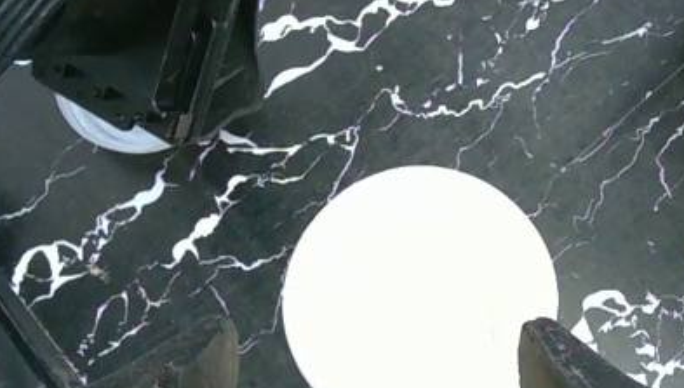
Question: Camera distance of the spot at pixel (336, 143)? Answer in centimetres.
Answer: ~38.1 cm

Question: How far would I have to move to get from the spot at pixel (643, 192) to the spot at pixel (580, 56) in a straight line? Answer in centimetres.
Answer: ~7.7 cm

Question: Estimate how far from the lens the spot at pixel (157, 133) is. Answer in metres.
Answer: ~0.280 m

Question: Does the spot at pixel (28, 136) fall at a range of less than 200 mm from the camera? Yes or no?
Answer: No

